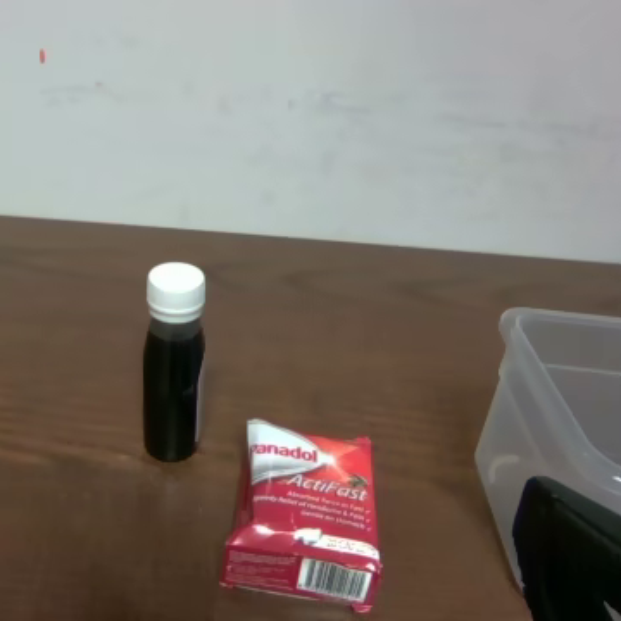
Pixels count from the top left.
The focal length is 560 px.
width (the white cap)	1 in
depth to the white cap	11 in
